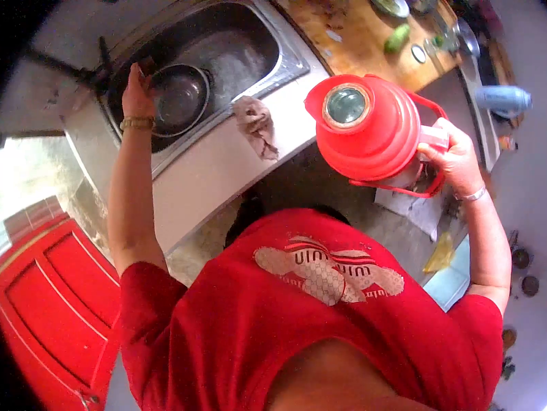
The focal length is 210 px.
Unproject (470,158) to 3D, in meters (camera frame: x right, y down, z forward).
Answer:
(0.250, -0.066, 0.174)

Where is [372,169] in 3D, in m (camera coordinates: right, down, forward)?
(0.118, -0.044, 0.229)

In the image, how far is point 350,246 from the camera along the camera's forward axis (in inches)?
10.52

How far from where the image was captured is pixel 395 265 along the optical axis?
0.23 m

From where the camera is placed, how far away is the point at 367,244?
0.896 feet

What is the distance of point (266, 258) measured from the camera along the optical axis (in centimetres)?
23.3

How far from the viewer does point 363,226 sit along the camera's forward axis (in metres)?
1.46

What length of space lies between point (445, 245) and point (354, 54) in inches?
81.88

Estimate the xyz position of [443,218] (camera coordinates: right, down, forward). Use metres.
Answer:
(1.653, 0.118, 1.547)

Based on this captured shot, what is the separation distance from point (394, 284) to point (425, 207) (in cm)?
181.5

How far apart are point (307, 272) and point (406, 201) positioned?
62.66 inches

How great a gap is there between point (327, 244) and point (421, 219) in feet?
5.89

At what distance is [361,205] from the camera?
1395mm

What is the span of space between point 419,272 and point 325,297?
2.17 metres

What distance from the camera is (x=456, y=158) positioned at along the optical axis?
0.19m

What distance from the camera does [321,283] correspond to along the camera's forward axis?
0.21 meters

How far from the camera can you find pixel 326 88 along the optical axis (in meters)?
0.20
